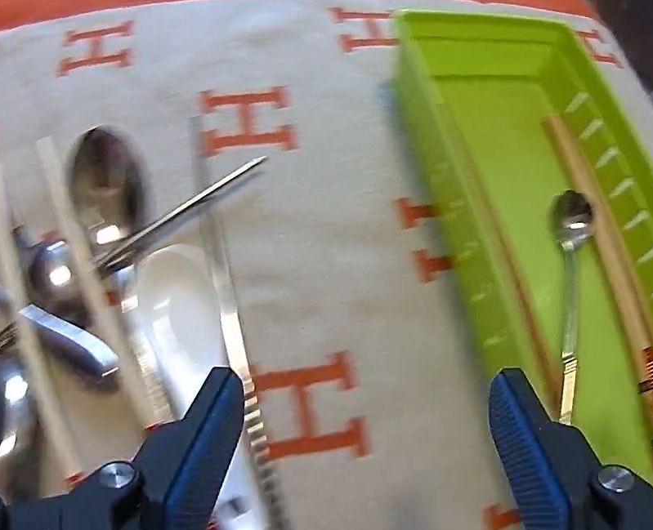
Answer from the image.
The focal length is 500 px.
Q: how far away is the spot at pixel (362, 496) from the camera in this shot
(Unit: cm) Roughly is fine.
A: about 19 cm
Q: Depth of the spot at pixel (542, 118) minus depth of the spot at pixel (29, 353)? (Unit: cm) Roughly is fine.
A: about 10 cm
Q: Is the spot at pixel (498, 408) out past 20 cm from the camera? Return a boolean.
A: false
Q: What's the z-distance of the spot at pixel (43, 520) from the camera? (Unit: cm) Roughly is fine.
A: about 7 cm
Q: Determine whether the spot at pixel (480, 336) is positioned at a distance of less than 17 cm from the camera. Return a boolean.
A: false
